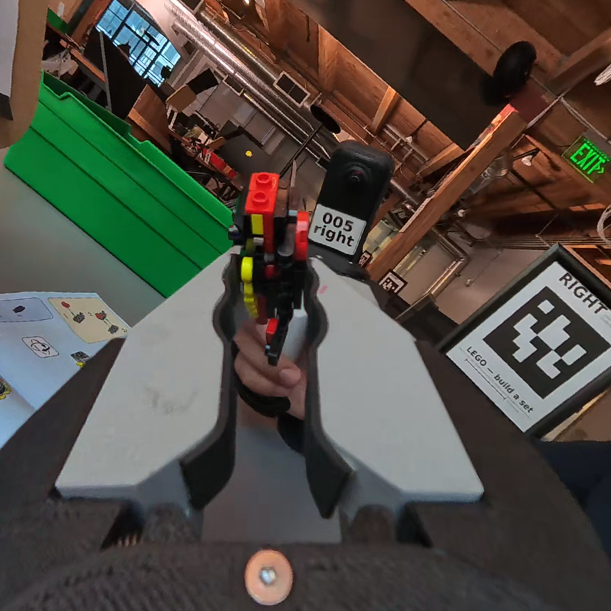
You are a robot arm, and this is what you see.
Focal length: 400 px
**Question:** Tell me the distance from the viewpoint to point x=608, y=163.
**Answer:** 3.744 m

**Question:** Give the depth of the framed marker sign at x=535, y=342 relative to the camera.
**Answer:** 0.796 m

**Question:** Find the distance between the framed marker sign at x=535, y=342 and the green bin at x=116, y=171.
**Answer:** 0.768 m

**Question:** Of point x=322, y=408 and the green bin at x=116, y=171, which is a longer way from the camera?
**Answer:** the green bin at x=116, y=171

